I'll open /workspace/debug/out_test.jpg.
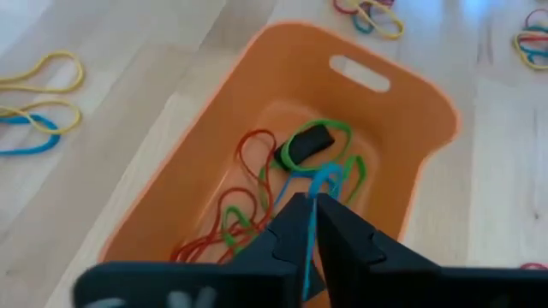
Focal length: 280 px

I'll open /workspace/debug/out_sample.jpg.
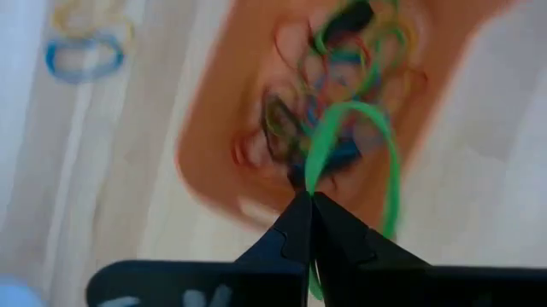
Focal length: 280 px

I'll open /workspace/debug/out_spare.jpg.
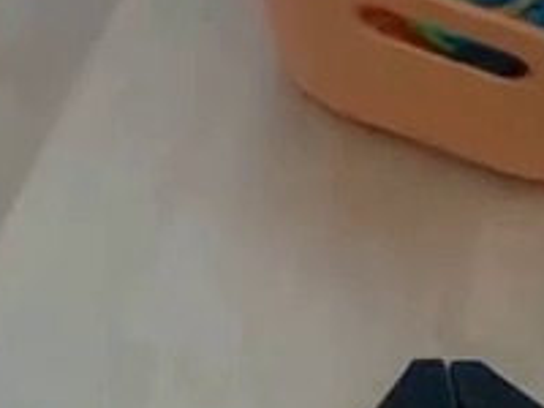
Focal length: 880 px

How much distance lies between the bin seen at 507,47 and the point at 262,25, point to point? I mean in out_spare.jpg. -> ~113 millimeters
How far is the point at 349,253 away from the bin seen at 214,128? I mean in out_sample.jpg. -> ~157 millimeters
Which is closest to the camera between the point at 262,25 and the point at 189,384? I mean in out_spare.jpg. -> the point at 189,384
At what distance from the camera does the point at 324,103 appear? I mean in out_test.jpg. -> ~236 millimeters
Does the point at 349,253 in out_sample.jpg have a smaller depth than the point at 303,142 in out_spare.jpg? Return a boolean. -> true
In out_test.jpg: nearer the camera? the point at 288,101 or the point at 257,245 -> the point at 257,245
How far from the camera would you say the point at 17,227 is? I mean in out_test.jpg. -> ~187 millimeters
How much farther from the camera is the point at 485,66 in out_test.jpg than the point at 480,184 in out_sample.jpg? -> 88 millimeters
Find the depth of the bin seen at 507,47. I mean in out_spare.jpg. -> ~217 millimeters
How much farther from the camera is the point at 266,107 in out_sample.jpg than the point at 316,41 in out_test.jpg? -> 38 millimeters
